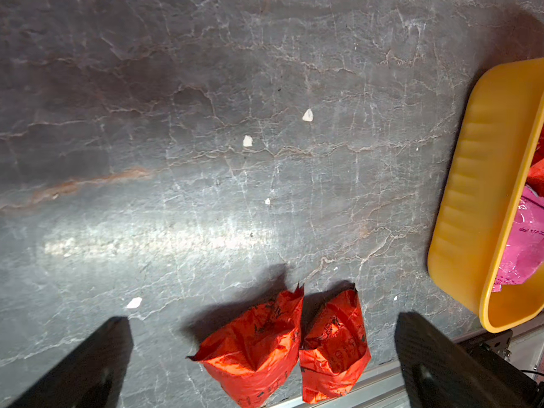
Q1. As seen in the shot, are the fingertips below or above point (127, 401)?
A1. The fingertips appear above point (127, 401) in the shot.

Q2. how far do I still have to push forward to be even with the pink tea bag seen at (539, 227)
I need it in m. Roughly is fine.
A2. Something like 0.12m.

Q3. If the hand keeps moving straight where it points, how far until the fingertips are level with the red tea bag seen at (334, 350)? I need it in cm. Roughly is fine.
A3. 7cm ahead.

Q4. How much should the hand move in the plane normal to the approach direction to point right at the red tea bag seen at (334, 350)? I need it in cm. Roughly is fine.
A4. Move 5cm to the right and 12cm down.

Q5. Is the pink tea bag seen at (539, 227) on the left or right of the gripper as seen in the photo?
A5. Right, I think.

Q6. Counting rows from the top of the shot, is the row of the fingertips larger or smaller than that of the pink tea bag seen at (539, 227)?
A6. The row number is larger for the fingertips.

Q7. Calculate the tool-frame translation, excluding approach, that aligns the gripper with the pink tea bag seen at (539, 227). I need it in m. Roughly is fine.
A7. Go 0.23m to the right and 0.05m down.

